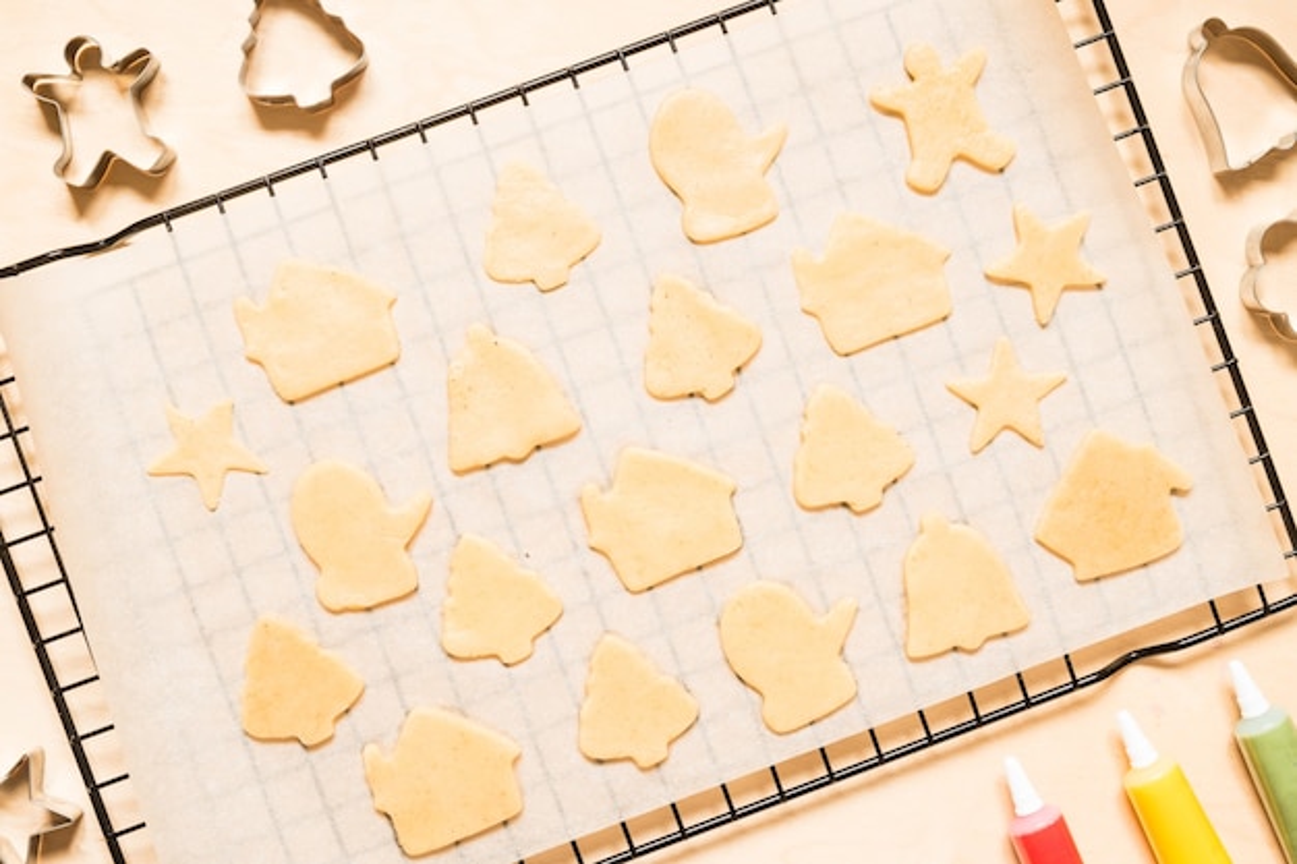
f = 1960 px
Estimate depth: the metal cookie cutter near 67,90. Answer in m. A rough figure will do. Return JSON. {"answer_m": 0.69}
Measure how far the cookie dough near 318,328 and the metal cookie cutter near 67,90 are from each other. Answer in m. A rough figure will do. Return JSON. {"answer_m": 0.12}
Would you say the cookie dough near 318,328 sits under 1.3 m away from the camera? Return JSON. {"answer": true}
Could you estimate how far the surface at 1250,680 is from the camera (m)? A rough figure will do. Return JSON. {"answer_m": 0.69}
Let me know the depth of the surface at 740,342. Answer in m. A rough figure will do. Return JSON. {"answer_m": 0.69}
Estimate depth: the surface at 233,164. Answer in m. A rough figure will do. Return JSON. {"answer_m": 0.69}
What's the depth to the surface at 767,36 (m)? A rough figure will do. Return JSON. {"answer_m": 0.69}
